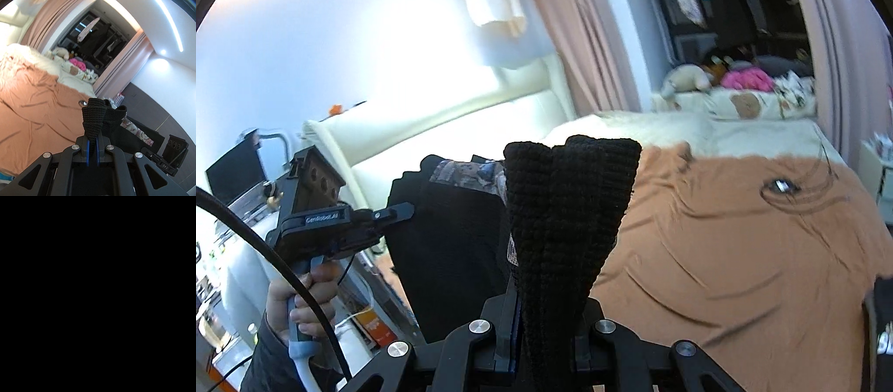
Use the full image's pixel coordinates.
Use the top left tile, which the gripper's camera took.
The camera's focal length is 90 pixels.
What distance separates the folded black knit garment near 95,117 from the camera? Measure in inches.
4.1 inches

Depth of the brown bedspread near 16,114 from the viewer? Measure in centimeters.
35.0 centimeters

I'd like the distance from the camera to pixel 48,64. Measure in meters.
1.072 meters

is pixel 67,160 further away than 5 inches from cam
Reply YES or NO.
NO

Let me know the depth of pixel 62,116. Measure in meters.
0.670 meters

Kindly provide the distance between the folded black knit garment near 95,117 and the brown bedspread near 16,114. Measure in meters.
0.510 meters

